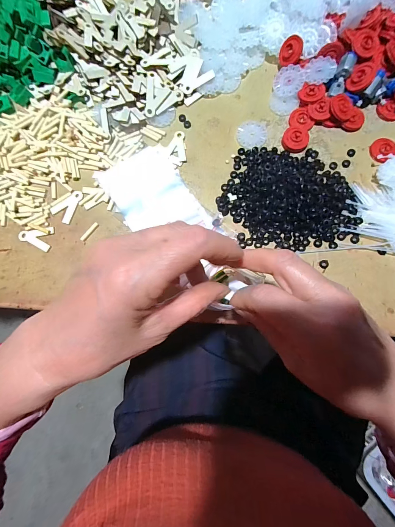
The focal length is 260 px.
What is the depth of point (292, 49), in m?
0.34
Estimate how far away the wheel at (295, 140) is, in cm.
33.3
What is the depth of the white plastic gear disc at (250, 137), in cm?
34.4
